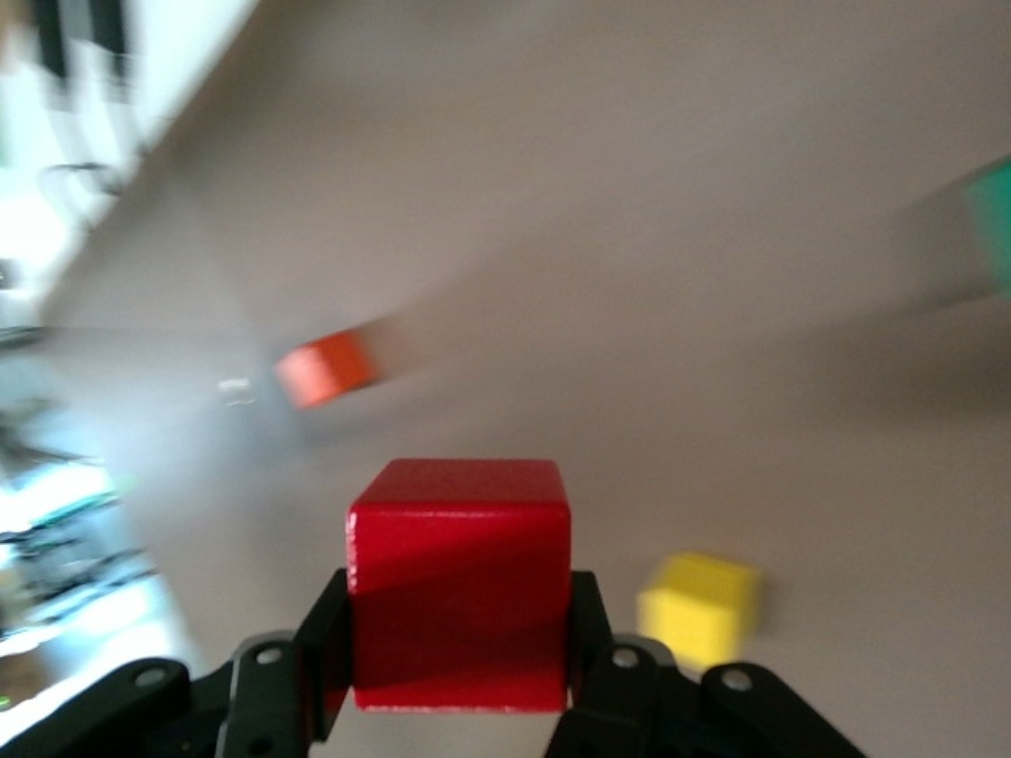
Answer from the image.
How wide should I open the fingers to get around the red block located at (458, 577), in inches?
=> 2.0 in
